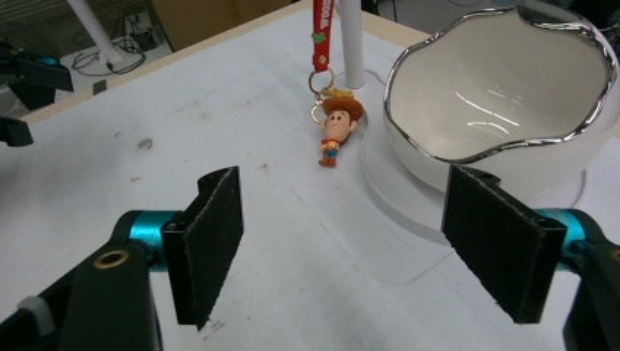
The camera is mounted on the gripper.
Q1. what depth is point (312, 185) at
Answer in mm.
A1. Estimated at 278 mm.

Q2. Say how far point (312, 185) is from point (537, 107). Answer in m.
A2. My estimate is 0.177 m.

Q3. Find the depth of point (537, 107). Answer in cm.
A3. About 22.3 cm.

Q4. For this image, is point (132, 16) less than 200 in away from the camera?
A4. Yes

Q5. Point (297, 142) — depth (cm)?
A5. I'd say 32.0 cm.

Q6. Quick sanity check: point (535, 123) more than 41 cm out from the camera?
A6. No

